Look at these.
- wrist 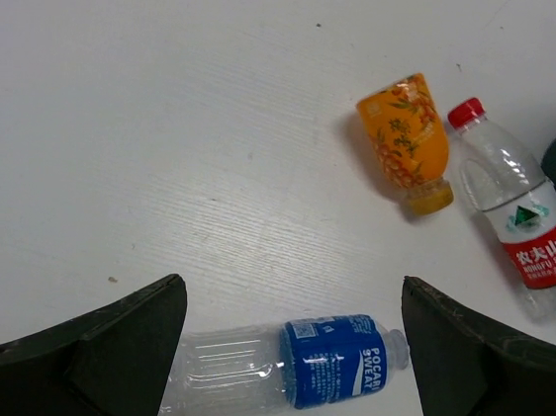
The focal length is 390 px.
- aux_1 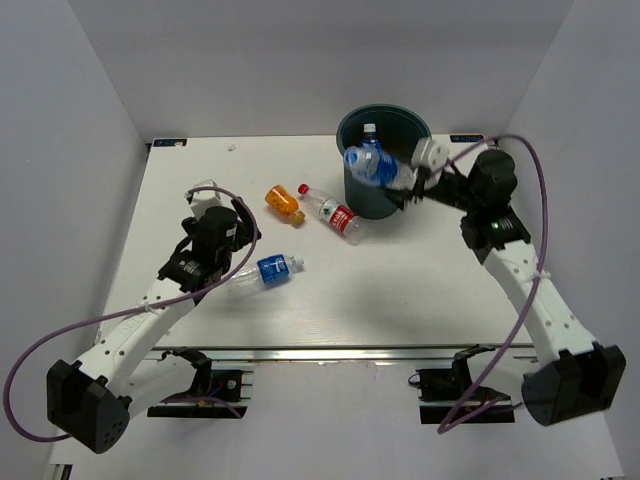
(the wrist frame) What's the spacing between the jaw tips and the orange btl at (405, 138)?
21.6 cm.

